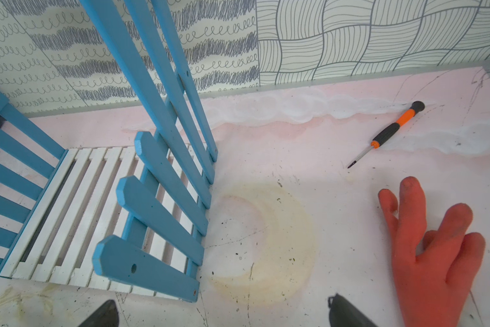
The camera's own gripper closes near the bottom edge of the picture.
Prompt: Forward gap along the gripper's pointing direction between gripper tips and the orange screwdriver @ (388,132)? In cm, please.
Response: The orange screwdriver @ (388,132): 23.6 cm.

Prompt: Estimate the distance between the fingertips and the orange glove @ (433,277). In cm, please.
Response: Estimated at 21.9 cm.

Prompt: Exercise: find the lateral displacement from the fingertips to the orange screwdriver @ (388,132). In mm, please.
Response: Estimate: 227 mm right.

